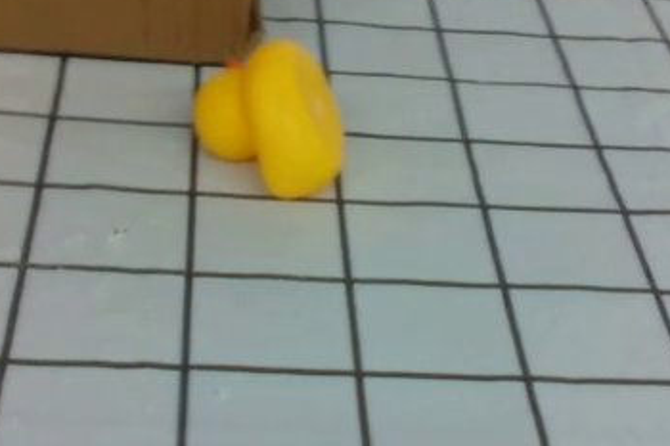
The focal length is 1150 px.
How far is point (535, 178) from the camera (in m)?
0.393
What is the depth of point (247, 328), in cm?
32.3
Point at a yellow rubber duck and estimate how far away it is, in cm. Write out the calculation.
Pixel: (267, 108)
Opposite edges: (235, 63), (314, 192)
Size in the image = sqrt((314 - 235)^2 + (192 - 63)^2) = 151 px
Actual size ≈ 4.8 cm
Depth = focal length * actual size / size in the image = 1150 * 4.8 / 151 = 36.6 cm
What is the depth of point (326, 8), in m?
0.462
